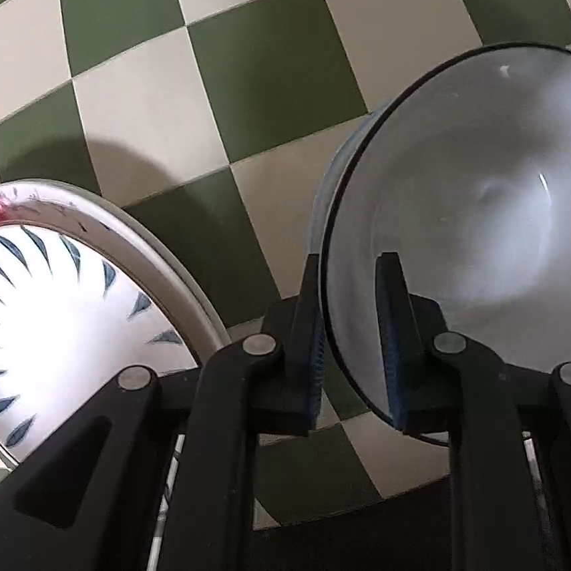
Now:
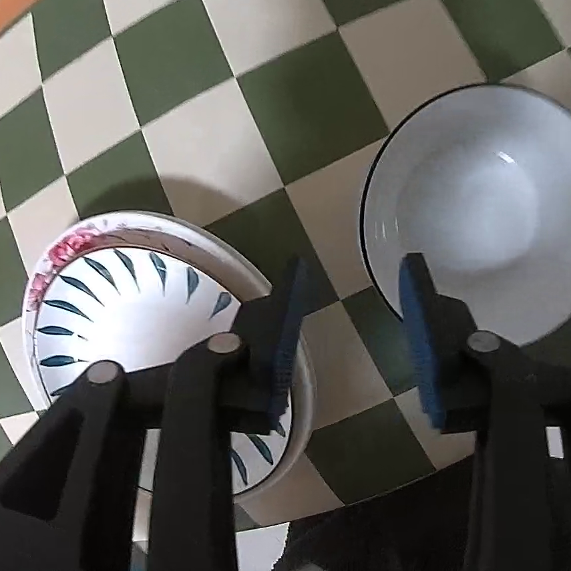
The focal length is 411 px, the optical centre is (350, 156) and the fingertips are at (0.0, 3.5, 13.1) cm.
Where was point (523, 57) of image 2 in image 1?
[535, 40]
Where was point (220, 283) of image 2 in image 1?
[132, 278]
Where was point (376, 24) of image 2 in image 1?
out of view
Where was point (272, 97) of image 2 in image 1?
[227, 53]
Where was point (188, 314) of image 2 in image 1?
[106, 310]
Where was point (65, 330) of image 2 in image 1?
out of view
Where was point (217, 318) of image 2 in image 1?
[138, 318]
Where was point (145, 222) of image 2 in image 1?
[57, 196]
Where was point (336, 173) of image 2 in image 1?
[294, 154]
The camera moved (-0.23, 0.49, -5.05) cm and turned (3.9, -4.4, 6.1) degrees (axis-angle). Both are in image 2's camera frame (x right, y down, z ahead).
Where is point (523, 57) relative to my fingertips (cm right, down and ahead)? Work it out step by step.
Match in image 1: (535, 40)
Lens distortion: significant, but it mostly cancels in the depth
Without the rotation = (535, 40) rotated by (-3.9, 4.4, -6.1) degrees = (558, 45)
Parallax in x = 558 − 523 = 35 px
Pixels from centre = 558 − 350 = 208 px
Depth = (focal length × move right − pixels from centre × move ahead) ÷ parallax = (411 × (-0.23) − 208 × (-5.05)) ÷ 35 = (-94.53 − (-1050.4)) ÷ 35 = 955.87 ÷ 35 = 27.3 cm
Right of the camera ≈ 12.5 cm
Down from the camera ≈ -7.2 cm
From the fingertips = (right, down, depth) − fingertips = (12.5, -7.2, 27.3) − (0.0, 3.5, 13.1) = (12.5, -10.7, 14.2) cm
Between the fingers? no
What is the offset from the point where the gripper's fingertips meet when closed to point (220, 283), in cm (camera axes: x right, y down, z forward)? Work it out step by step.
Match in image 1: (132, 278)
Lens distortion: too large to triangulate
Depth by eye ≈ 20.5 cm
Right of the camera ≈ -7.0 cm
Down from the camera ≈ 6.8 cm
From the fingertips = (right, down, depth) − fingertips = (-7.0, 6.8, 20.5) − (0.0, 3.5, 13.1) = (-7.0, 3.3, 7.4) cm
Between the fingers? no
